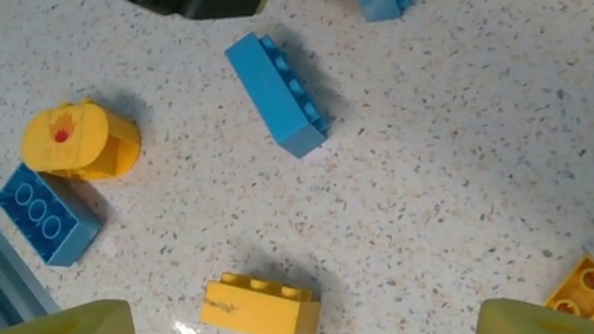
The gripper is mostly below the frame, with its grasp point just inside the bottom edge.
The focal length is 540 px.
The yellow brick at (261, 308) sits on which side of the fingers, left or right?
Left
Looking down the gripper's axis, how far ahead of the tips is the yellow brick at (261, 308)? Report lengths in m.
About 0.114 meters
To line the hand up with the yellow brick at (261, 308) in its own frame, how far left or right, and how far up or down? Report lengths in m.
Left by 0.017 meters, then down by 0.110 meters
